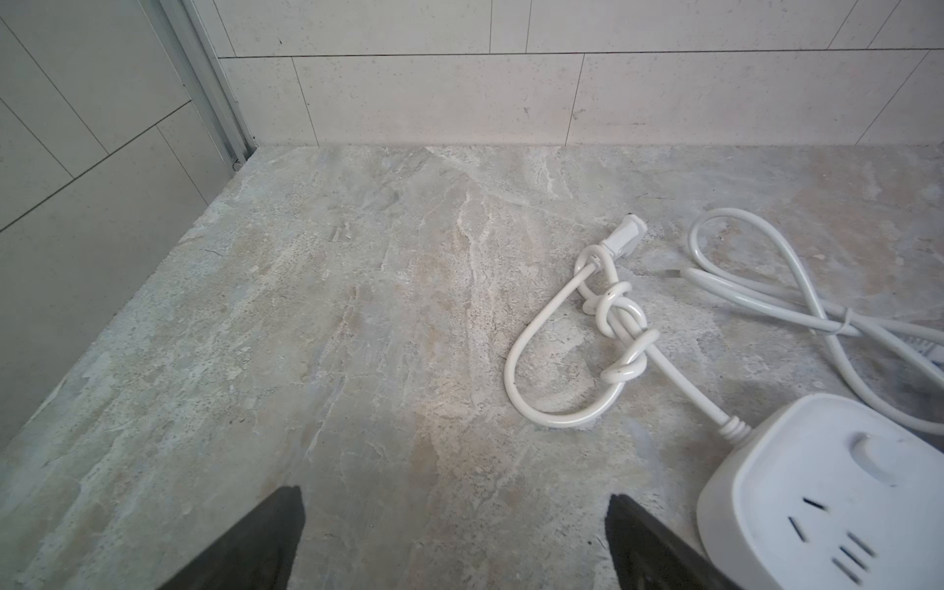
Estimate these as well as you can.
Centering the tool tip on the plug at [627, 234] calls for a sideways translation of 12 centimetres right.
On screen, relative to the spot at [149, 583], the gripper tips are higher.
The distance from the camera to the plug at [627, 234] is 23 centimetres.
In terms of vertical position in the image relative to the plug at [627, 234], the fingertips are further down.
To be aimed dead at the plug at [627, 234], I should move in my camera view up.
